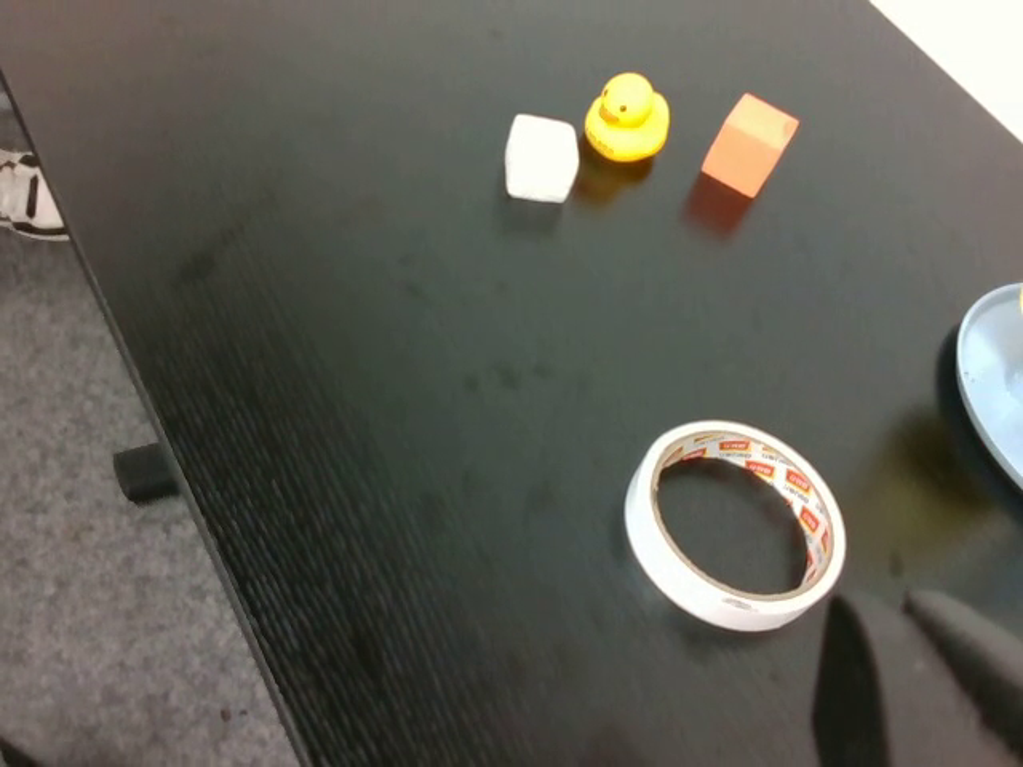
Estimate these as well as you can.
Viewing this photo on a small screen that starts at the top and scrolls down, which of the white tape roll at pixel x=744, y=446 or the orange cube at pixel x=752, y=143 comes into view last?
a. the white tape roll
b. the orange cube
a
Would the white tape roll at pixel x=744, y=446 be in the half of this photo touching the neighbouring image if the neighbour went on the left?
a. yes
b. no
b
From the camera's view, to catch the white tape roll at pixel x=744, y=446 before it topples sideways into the white cube at pixel x=541, y=152, put the support on its left or right side?
a. right
b. left
b
To describe the white tape roll at pixel x=744, y=446 compared to the white cube at pixel x=541, y=152 in real life, which word is accurate, bigger or smaller?
a. smaller
b. bigger
b
If the white cube at pixel x=541, y=152 were moved to the other side of the orange cube at pixel x=752, y=143, which way would it travel in the picture, left or right?
a. left
b. right
b
